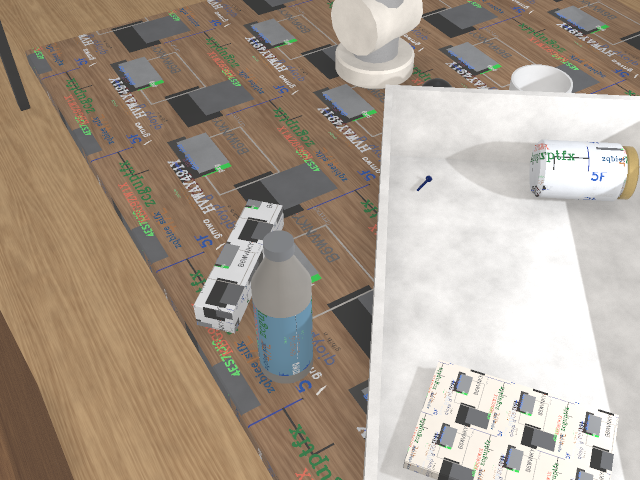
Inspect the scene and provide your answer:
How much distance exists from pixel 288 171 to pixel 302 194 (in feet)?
0.181

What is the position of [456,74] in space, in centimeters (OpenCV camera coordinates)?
(23.4, -28.4, 125.4)

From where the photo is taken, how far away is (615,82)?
1.234 meters

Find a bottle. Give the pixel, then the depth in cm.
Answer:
(283,311), 72.7 cm

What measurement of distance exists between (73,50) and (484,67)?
28.82 inches

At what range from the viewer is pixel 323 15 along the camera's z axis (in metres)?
1.402

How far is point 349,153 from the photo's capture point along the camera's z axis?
3.624ft

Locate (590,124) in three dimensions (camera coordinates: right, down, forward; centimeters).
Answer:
(37.8, -16.2, 102.4)

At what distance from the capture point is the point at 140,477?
1705 millimetres

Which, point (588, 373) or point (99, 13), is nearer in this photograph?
point (588, 373)

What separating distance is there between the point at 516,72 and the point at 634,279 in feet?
1.174

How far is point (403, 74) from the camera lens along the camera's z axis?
122.0 cm

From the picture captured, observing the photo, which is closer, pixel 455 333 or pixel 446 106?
pixel 455 333

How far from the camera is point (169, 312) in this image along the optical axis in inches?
80.78

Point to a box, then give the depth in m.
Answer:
(237, 267), 0.891 m

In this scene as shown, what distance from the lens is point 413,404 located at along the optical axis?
2.605 ft

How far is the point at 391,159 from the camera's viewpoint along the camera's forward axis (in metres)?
1.089

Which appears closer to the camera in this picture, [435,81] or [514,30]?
[435,81]

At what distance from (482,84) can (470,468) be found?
714 mm
